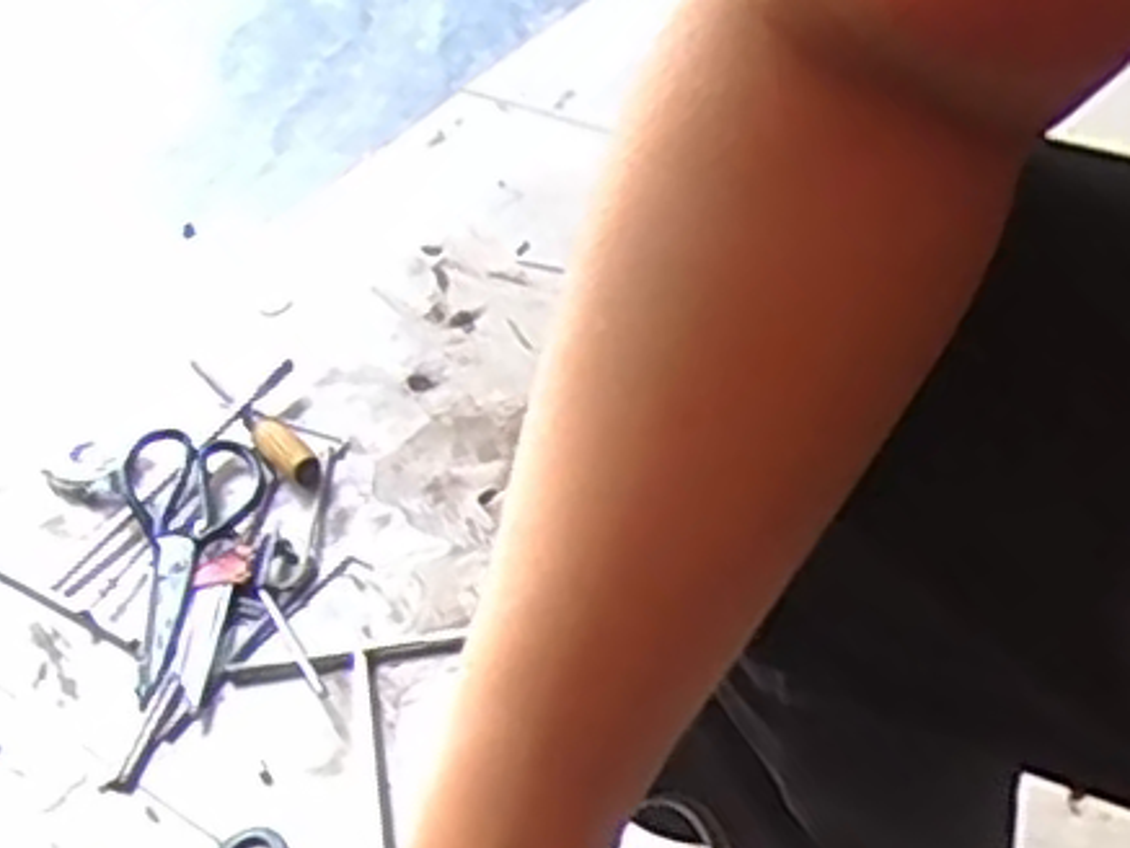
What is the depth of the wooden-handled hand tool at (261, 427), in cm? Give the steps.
Edges: (196, 360), (297, 487)
True size across the view ≈ 12.5 cm
Size in the image = √((297 − 196)² + (487 − 360)²) = 162 px
Focal length ≈ 1450 px
Depth = focal length × true size / size in the image = 1450 × 12.5 / 162 = 111.9 cm
